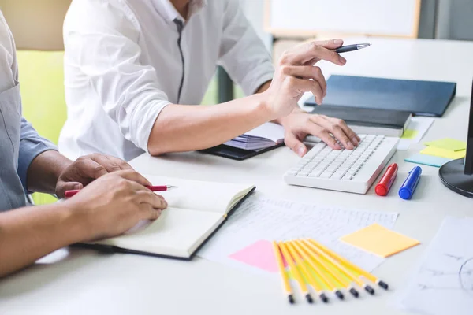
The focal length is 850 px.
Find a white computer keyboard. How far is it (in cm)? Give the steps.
Position in the image: (344, 165)
Edges: (284, 179), (395, 151)
Apparent span = √((395 − 284)² + (179 − 151)²) = 114 px
True span ≈ 17.4 cm
Distance from the camera = focal length × true span ÷ apparent span = 850 × 17.4 ÷ 114 = 129.7 cm
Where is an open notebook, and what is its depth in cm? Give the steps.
Position in the image: (181, 218)
Edges: (87, 246), (252, 185)
Apparent span = √((252 − 87)² + (246 − 185)²) = 176 px
True span ≈ 22.6 cm
Distance from the camera = focal length × true span ÷ apparent span = 850 × 22.6 ÷ 176 = 109.1 cm
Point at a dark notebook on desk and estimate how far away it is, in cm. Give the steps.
Position in the image: (389, 94)
Edges: (310, 98), (452, 97)
Apparent span = √((452 − 310)² + (98 − 97)²) = 142 px
True span ≈ 29.3 cm
Distance from the camera = focal length × true span ÷ apparent span = 850 × 29.3 ÷ 142 = 175.4 cm
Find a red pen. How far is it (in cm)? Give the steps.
Position in the image: (150, 187)
Edges: (64, 194), (177, 187)
Apparent span = √((177 − 64)² + (194 − 187)²) = 113 px
True span ≈ 15.2 cm
Distance from the camera = focal length × true span ÷ apparent span = 850 × 15.2 ÷ 113 = 114.3 cm
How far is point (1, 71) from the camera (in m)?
1.279
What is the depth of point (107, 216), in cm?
105.0
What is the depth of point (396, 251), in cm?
104.8
